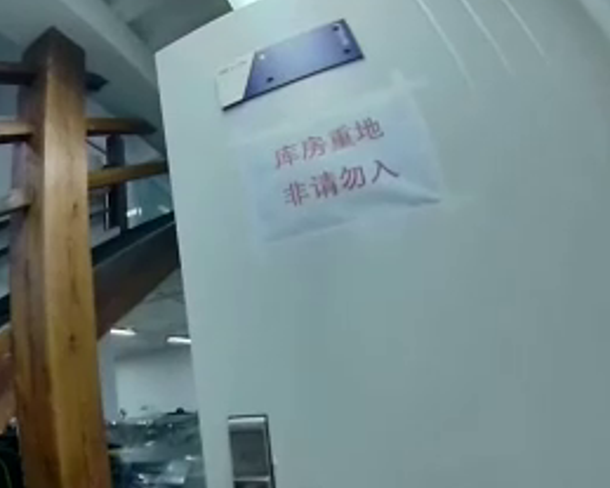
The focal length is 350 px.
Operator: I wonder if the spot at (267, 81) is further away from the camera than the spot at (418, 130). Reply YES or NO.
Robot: YES
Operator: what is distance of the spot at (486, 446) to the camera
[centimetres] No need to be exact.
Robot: 45 centimeters
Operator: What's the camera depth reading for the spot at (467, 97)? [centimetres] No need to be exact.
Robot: 61 centimeters
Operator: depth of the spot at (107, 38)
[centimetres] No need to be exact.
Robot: 105 centimeters
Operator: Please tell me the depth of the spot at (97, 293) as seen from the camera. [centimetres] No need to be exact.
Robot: 95 centimeters
